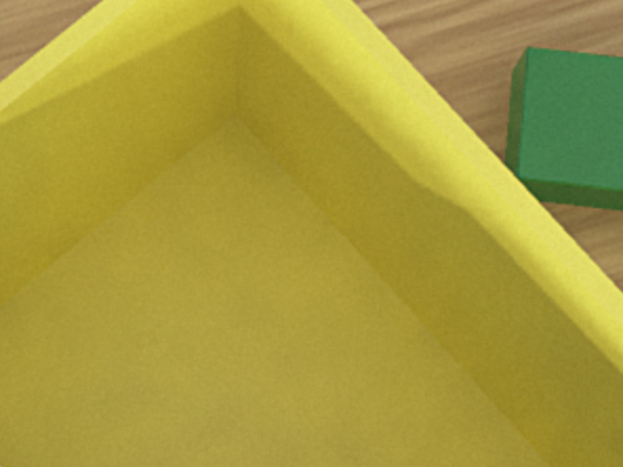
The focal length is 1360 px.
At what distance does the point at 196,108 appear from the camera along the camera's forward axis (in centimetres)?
47.8

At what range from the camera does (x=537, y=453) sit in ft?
1.65

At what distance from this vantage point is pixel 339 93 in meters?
0.40

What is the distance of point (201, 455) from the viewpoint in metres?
0.49

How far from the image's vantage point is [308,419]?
499mm

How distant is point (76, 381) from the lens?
0.50 metres

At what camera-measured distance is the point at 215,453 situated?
0.49 m
